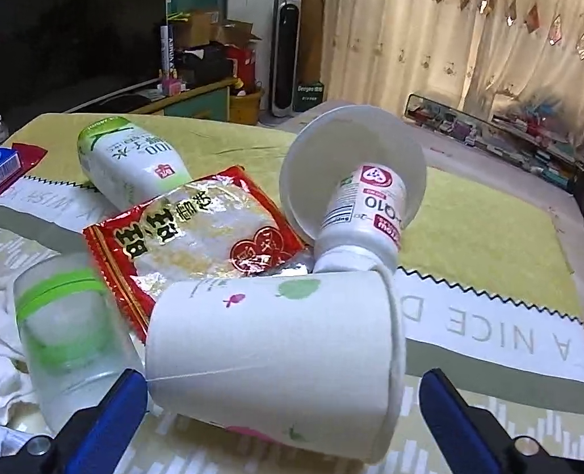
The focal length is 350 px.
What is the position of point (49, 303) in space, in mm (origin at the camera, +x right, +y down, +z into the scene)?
(-96, 23, 113)

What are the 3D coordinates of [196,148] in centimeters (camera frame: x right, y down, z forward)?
(-8.3, -8.0, 29.4)

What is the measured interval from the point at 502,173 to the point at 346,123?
1.93 metres

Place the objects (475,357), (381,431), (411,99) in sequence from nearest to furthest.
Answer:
(381,431)
(475,357)
(411,99)

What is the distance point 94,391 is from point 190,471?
5.2cm

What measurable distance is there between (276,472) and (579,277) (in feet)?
4.94

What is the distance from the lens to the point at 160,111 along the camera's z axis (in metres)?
1.60

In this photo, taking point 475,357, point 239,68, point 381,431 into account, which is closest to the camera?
point 381,431

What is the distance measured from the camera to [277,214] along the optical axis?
20.6cm

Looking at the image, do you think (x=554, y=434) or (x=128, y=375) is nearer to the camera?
(x=128, y=375)

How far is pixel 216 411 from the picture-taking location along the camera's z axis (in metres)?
0.10

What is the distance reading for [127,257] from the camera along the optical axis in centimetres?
16.5

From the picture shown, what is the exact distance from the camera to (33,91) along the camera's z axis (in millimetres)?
1174

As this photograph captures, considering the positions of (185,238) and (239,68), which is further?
(239,68)

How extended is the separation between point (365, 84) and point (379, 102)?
17.9cm

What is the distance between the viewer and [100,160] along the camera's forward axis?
0.713 feet

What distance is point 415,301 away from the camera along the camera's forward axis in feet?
0.63

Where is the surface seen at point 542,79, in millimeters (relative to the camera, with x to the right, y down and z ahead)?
(1757, -1181, 1809)

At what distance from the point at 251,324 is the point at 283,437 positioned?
0.04 meters

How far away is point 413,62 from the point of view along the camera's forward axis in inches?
89.09

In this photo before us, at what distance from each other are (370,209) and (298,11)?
2250mm

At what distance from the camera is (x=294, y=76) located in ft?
7.29

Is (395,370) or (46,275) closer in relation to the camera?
(395,370)
